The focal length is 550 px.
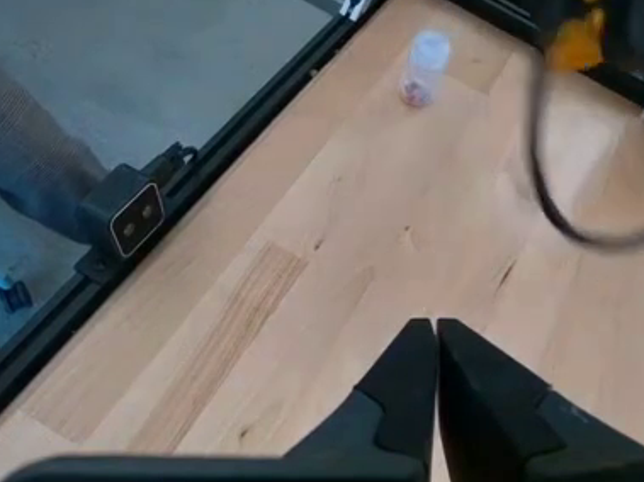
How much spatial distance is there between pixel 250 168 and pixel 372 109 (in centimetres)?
13.2

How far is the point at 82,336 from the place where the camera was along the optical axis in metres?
0.370

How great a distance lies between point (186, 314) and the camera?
1.262 ft

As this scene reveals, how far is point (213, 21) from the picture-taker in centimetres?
174.8

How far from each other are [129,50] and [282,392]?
4.971ft

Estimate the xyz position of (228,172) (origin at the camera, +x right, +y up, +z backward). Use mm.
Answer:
(-73, 55, -451)

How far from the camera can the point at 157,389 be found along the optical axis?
14.06 inches

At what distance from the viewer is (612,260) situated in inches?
17.90

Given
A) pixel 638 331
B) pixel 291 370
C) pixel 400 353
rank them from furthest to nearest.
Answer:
pixel 638 331, pixel 291 370, pixel 400 353

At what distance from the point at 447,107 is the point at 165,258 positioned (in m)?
0.294

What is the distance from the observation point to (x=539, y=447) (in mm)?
59

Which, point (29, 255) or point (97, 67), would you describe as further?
point (97, 67)

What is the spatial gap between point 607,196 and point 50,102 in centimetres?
143.4

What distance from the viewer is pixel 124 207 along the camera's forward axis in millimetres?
357

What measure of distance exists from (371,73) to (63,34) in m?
1.408

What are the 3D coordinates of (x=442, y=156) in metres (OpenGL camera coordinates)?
(0.109, 0.076, -0.488)

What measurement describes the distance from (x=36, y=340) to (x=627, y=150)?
53.6 centimetres

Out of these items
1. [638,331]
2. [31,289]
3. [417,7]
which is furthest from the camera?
[31,289]

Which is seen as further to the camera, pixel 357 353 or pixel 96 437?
pixel 357 353

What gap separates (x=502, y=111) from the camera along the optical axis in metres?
0.530

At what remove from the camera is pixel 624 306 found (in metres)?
0.433

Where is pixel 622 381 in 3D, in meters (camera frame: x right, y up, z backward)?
(0.232, -0.108, -0.398)

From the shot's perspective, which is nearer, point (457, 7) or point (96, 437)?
point (96, 437)
